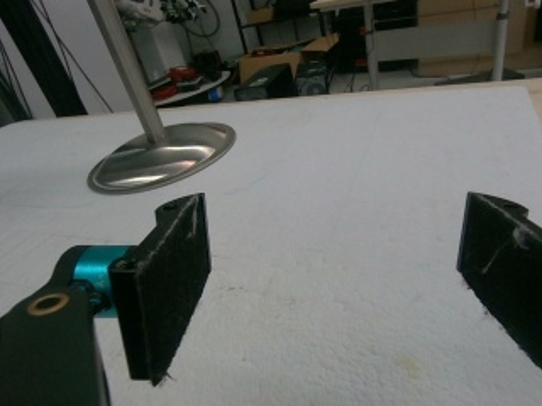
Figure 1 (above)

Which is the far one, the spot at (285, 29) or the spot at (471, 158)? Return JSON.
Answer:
{"value": "spot at (285, 29)"}
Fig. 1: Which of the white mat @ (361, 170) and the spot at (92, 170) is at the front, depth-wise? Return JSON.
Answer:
{"value": "white mat @ (361, 170)"}
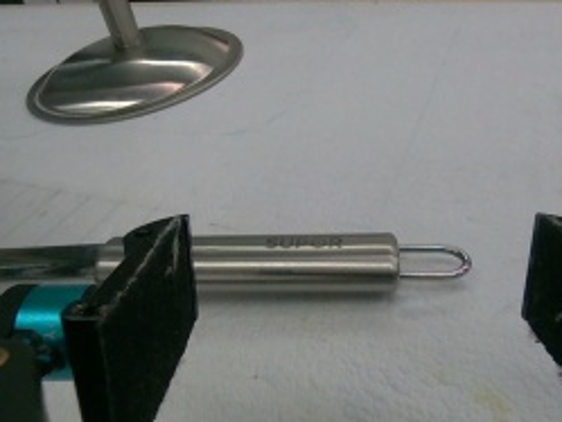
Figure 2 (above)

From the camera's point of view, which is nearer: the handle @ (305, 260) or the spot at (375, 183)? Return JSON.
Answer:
{"value": "handle @ (305, 260)"}
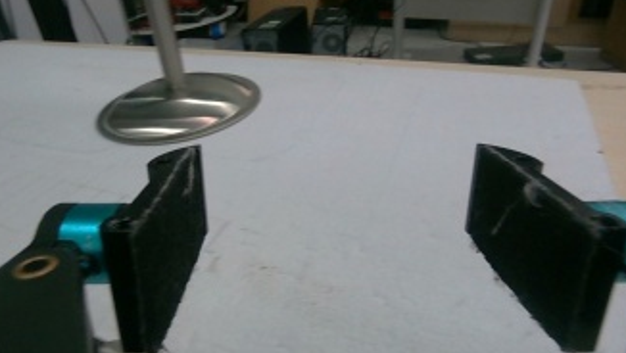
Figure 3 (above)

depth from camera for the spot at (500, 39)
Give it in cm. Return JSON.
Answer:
{"value_cm": 226.1}
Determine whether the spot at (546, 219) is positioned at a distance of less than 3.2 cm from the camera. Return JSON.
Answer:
{"value": false}
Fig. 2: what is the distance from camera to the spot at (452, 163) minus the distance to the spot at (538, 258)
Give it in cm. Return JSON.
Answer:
{"value_cm": 11.4}
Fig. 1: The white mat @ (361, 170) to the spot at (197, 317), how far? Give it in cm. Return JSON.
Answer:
{"value_cm": 15.2}
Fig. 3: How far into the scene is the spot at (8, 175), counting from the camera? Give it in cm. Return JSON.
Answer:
{"value_cm": 29.2}
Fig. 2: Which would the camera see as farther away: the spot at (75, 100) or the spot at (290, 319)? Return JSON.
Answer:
{"value": "spot at (75, 100)"}
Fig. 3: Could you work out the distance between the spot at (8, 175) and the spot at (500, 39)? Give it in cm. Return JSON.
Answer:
{"value_cm": 243.8}
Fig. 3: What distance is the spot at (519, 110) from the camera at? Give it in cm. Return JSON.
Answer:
{"value_cm": 32.5}
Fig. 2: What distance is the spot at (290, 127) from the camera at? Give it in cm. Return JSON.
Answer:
{"value_cm": 25.2}
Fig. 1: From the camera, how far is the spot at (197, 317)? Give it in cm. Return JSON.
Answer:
{"value_cm": 18.0}
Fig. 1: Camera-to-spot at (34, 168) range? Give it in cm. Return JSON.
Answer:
{"value_cm": 43.4}
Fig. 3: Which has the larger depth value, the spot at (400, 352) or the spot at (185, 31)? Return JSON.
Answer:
{"value": "spot at (185, 31)"}
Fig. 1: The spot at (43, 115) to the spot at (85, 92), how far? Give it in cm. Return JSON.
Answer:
{"value_cm": 16.4}
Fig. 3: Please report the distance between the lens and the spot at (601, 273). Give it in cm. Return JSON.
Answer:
{"value_cm": 7.1}
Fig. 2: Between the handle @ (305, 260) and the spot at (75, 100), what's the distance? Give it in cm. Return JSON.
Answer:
{"value_cm": 21.9}
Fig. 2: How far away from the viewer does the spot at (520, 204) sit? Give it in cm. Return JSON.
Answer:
{"value_cm": 18.0}
